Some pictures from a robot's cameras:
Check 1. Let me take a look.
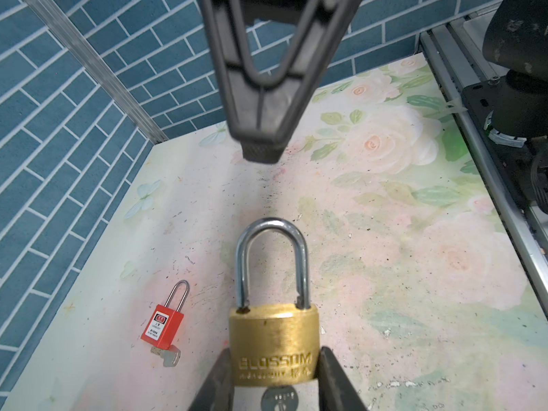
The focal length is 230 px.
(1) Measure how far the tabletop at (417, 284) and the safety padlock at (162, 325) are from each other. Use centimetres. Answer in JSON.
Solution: {"answer_cm": 31.5}
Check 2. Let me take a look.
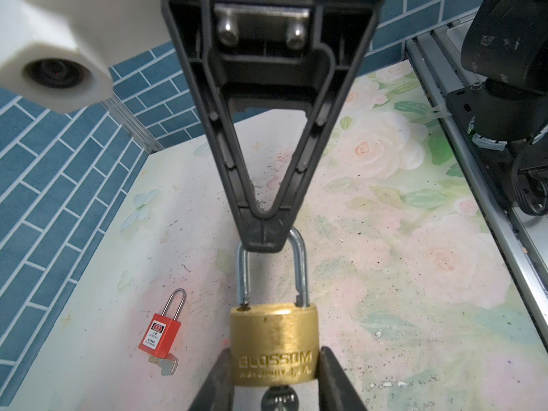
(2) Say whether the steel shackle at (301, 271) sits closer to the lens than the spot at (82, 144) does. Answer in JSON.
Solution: {"answer": true}
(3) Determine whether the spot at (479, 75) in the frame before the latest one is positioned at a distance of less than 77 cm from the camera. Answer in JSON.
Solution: {"answer": true}
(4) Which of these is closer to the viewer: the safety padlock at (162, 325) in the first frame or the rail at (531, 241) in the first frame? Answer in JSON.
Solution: {"answer": "rail"}
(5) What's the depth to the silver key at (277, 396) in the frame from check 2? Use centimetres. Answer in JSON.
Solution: {"answer_cm": 8.6}
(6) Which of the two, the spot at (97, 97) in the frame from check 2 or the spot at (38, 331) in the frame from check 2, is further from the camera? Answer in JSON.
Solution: {"answer": "spot at (38, 331) in the frame from check 2"}
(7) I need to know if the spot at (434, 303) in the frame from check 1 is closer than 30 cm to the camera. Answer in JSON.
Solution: {"answer": true}
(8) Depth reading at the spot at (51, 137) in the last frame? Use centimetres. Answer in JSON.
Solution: {"answer_cm": 52.8}
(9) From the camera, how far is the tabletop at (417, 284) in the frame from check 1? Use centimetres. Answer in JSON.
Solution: {"answer_cm": 23.1}
